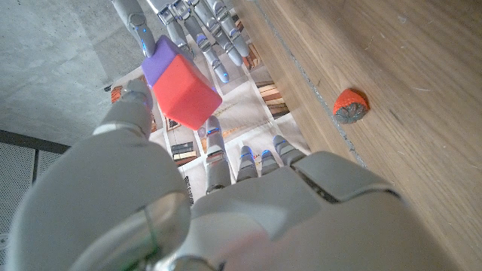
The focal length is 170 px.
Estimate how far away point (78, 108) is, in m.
1.076
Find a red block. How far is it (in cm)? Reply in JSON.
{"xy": [190, 101], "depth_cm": 13.9}
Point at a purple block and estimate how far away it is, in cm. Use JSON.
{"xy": [156, 63], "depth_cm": 16.0}
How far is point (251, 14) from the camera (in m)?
0.609
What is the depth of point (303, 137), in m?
0.607
